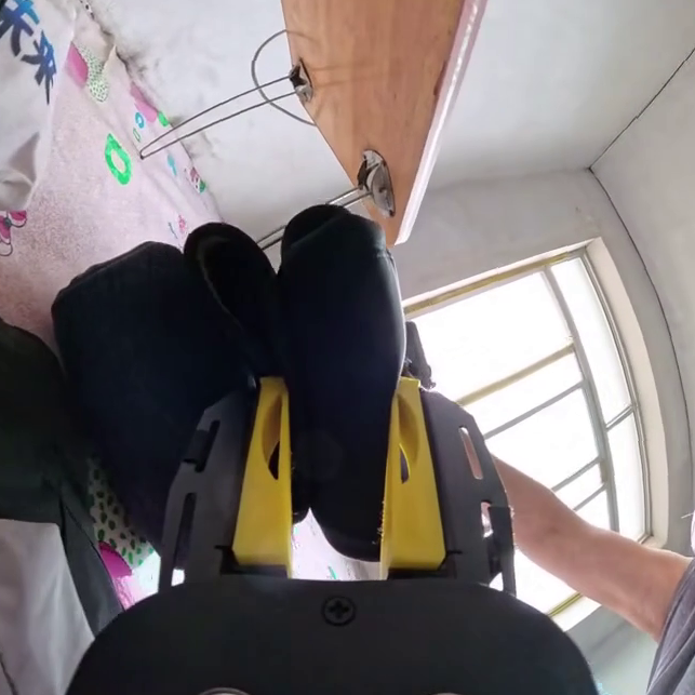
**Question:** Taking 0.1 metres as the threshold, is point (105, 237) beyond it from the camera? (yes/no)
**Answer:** Yes.

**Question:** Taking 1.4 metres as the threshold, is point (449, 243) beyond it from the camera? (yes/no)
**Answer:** Yes.

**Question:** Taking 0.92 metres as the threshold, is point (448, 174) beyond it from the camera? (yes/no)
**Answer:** Yes.

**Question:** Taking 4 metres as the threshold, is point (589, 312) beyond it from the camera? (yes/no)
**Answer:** No.

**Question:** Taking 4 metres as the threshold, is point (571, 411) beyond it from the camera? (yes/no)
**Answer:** No.

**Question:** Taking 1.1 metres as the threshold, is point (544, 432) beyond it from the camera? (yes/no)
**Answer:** Yes.

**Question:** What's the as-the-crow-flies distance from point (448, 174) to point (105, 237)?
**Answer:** ~2.10 metres.

